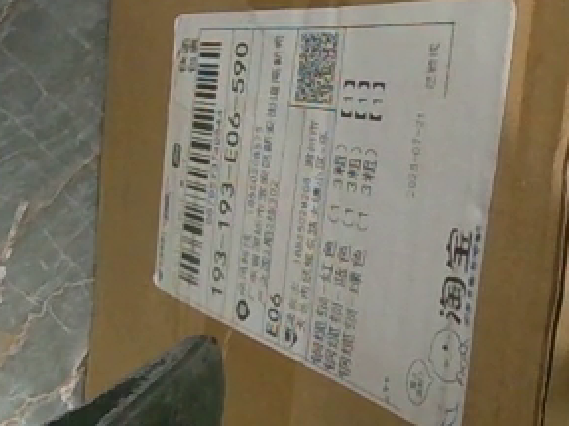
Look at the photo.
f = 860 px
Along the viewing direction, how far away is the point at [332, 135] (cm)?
about 17.3 centimetres
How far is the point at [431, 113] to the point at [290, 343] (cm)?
about 6.2 centimetres
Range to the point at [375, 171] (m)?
about 0.161 metres
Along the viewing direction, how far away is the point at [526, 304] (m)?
about 0.130 metres
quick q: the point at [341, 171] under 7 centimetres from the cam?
no
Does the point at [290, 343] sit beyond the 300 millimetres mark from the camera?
no
